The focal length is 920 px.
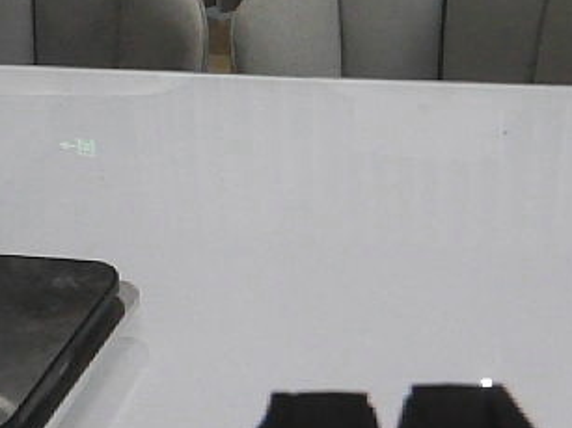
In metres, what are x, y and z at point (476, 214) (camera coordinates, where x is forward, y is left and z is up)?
(0.596, -0.125, -0.001)

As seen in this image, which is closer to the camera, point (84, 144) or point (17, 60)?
point (84, 144)

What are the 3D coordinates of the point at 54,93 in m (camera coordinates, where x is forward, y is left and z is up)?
(0.853, 0.207, 0.109)

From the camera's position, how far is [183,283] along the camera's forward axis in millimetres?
531

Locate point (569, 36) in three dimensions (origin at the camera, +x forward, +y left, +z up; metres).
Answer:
(1.007, -0.318, 0.200)

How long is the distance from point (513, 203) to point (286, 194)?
156mm

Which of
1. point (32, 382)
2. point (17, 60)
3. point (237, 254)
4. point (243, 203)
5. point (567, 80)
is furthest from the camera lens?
point (17, 60)

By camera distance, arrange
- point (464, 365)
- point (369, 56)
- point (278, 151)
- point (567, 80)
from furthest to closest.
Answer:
point (369, 56)
point (567, 80)
point (278, 151)
point (464, 365)

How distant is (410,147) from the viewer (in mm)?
708

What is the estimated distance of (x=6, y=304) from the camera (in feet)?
1.454

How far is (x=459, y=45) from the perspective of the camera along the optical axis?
3.639 ft

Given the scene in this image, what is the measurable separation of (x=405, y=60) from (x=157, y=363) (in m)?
0.747

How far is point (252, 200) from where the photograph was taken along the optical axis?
2.068 feet

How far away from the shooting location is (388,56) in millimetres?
1125

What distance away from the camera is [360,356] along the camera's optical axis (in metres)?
0.458

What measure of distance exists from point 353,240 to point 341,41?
596mm

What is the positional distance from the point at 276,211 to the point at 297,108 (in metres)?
0.204

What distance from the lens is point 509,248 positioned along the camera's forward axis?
553 millimetres

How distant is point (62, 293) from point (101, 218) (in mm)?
167

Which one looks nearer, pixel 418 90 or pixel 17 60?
pixel 418 90

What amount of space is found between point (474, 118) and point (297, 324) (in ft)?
1.120

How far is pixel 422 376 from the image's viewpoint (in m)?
0.441

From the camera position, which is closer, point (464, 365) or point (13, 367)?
point (13, 367)
